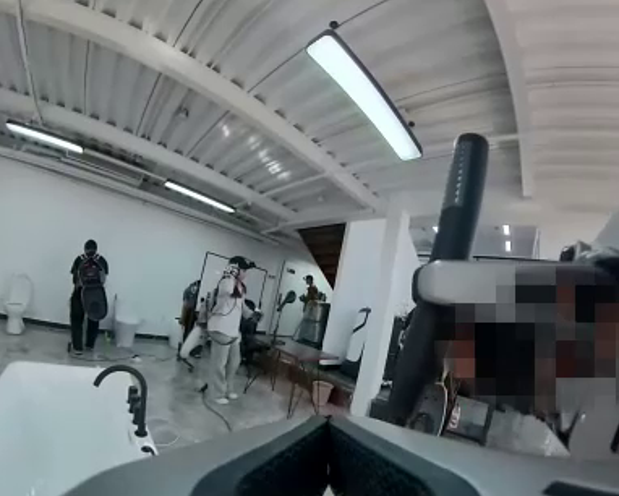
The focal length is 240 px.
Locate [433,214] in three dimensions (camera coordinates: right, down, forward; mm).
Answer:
(1464, -437, 2761)

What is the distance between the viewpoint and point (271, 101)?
212.3 centimetres

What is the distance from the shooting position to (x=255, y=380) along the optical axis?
315.3cm

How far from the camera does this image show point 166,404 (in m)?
1.884

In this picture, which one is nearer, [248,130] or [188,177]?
[248,130]

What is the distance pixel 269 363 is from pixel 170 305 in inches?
90.03

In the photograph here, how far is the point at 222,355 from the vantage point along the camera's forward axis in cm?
246.5

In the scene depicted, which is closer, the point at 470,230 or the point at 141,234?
the point at 470,230

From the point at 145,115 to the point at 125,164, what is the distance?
109.1cm

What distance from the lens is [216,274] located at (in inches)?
140.33

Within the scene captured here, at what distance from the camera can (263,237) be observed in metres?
5.526

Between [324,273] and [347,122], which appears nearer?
[347,122]

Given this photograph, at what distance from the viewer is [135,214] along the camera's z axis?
13.138 feet

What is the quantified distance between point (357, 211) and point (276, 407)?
9.268ft

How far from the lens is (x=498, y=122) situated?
1602 millimetres

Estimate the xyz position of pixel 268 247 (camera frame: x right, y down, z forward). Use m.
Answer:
(-1.005, -0.033, 5.991)

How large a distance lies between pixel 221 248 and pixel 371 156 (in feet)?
12.315

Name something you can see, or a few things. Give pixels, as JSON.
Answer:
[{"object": "bathtub", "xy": [17, 441]}]
